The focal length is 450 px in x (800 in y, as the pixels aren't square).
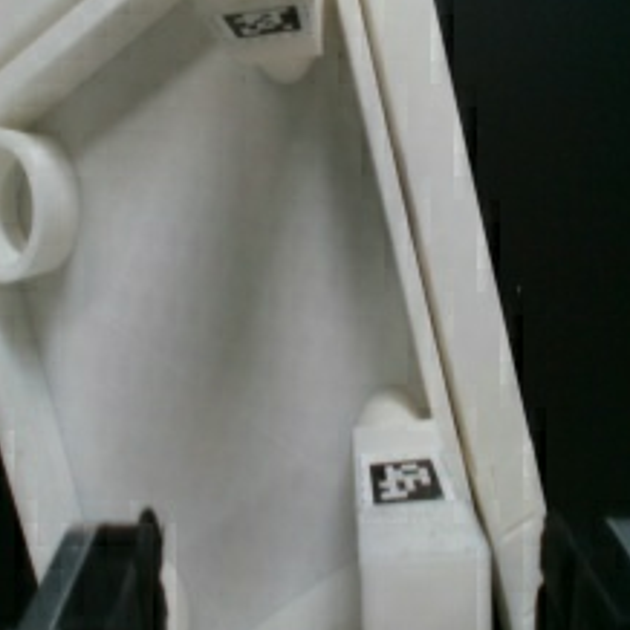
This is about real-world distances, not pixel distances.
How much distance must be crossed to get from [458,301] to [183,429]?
4.73 inches

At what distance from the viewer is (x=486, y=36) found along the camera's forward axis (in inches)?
7.19

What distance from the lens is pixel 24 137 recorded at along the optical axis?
6.88 inches

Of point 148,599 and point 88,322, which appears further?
point 88,322

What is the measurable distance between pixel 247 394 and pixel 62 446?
8.4 centimetres

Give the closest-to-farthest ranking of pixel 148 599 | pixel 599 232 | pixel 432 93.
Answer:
pixel 148 599
pixel 432 93
pixel 599 232

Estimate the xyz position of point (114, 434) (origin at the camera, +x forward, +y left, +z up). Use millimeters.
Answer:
(204, 89, -30)

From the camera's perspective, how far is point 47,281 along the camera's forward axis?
200 mm

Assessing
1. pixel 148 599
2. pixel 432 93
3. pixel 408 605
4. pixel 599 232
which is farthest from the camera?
pixel 599 232

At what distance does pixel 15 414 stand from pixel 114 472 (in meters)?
0.040

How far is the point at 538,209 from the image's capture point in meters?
0.186

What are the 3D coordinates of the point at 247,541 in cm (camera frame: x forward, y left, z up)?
(20.5, 3.0, -5.7)

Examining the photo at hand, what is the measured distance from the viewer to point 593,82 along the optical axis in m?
0.182

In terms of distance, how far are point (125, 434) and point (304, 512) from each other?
0.082 m

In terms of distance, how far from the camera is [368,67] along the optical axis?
0.161m

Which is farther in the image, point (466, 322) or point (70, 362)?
point (70, 362)

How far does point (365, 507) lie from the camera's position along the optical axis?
0.428 feet

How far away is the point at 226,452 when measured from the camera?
202 mm

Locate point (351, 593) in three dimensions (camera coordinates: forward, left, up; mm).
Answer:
(192, -15, -66)

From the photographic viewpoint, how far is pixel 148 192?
0.640 feet

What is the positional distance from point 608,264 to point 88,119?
219 mm

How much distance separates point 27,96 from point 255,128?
87mm

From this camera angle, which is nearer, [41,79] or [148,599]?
[148,599]
